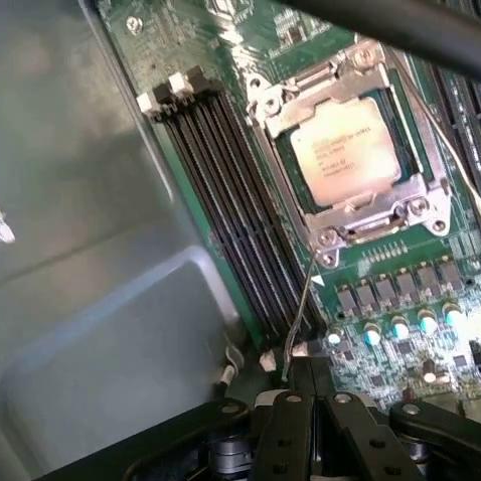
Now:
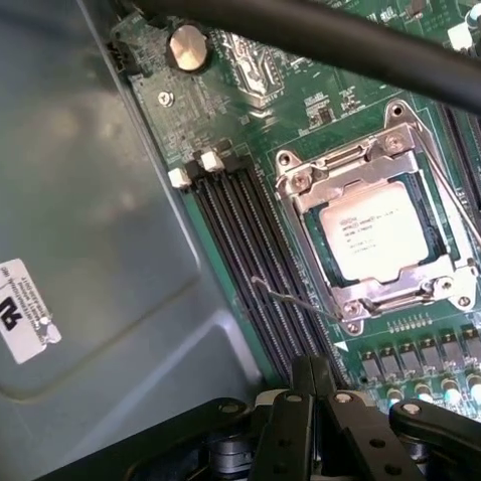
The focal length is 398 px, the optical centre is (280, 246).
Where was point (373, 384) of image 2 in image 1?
[350, 320]
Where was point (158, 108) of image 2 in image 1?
[127, 35]
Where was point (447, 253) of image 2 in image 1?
[420, 172]
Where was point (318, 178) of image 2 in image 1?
[288, 99]
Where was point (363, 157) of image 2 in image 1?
[334, 75]
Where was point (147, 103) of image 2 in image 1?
[115, 31]
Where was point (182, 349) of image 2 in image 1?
[152, 276]
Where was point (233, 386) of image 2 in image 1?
[208, 322]
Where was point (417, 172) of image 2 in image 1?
[388, 88]
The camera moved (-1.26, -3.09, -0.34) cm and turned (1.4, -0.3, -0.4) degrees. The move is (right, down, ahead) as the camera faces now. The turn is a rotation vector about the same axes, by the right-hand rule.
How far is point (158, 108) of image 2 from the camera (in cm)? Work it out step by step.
In image 1: (127, 35)
Lens distortion: small
Corrected for the turn = (127, 35) rotated by (-1.4, 0.3, 0.4) degrees = (133, 47)
Disparity in y = 47 - 108 = -61 px
Pixels from centre = 47 - 246 = -199 px
Depth = (focal length · move down - pixels from centre · move ahead) / disparity = (398 · (-3.09) - (-199) · (-0.34)) / (-61) = (-1229.82 - 67.66) / (-61) = -1297.48 / (-61) = 21.3 cm
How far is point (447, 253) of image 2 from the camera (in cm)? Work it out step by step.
In image 1: (420, 172)
Lens distortion: small
Corrected for the turn = (420, 172) rotated by (-1.4, 0.3, 0.4) degrees = (422, 183)
Disparity in y = 183 - 253 = -70 px
Pixels from centre = 183 - 246 = -63 px
Depth = (focal length · move down - pixels from centre · move ahead) / disparity = (398 · (-3.09) - (-63) · (-0.34)) / (-70) = (-1229.82 - 21.42) / (-70) = -1251.24 / (-70) = 17.9 cm
